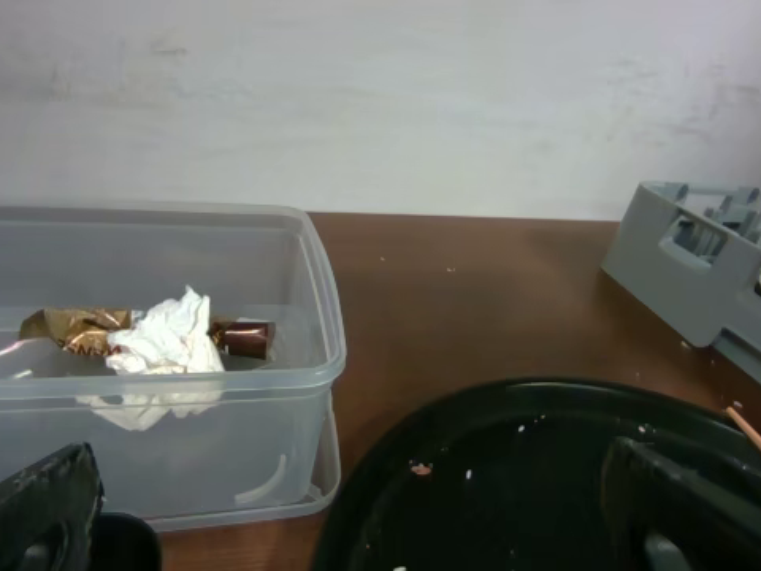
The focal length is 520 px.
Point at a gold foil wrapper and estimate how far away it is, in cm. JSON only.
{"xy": [76, 327], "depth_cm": 34.0}
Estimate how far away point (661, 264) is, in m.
0.51
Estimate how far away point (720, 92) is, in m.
0.67
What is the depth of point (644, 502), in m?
0.08
